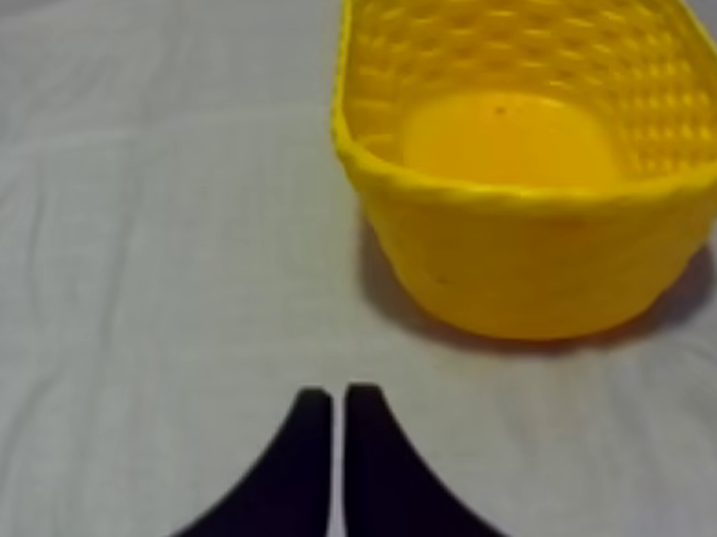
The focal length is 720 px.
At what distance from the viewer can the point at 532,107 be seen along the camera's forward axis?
17.02 inches

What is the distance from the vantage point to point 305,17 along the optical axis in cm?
52.6

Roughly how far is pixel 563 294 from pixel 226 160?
0.722 feet

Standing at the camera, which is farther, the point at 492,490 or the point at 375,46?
the point at 375,46

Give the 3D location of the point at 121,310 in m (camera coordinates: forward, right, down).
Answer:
(0.339, -0.117, 0.021)

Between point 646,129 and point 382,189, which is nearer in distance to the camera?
point 382,189

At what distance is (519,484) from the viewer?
0.273 m

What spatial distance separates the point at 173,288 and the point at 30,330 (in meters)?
0.078

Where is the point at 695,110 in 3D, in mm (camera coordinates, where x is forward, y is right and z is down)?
(320, 168, -78)

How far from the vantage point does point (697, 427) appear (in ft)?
0.933

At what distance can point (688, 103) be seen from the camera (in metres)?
0.328

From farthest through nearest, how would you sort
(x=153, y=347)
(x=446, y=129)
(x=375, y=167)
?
(x=446, y=129)
(x=153, y=347)
(x=375, y=167)

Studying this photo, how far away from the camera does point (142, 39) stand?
1.693ft

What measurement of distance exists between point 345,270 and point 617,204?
0.153 meters

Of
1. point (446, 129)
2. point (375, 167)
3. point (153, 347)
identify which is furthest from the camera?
point (446, 129)

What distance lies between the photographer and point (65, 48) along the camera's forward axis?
51.7 centimetres

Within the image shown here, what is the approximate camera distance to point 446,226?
258mm

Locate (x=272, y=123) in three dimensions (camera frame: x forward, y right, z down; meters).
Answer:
(0.436, -0.054, -0.090)

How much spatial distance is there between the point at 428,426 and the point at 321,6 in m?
0.371

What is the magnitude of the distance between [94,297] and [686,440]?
0.953 ft

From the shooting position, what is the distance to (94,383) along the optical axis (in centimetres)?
31.0

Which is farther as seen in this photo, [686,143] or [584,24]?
[584,24]

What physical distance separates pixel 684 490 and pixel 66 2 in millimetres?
605
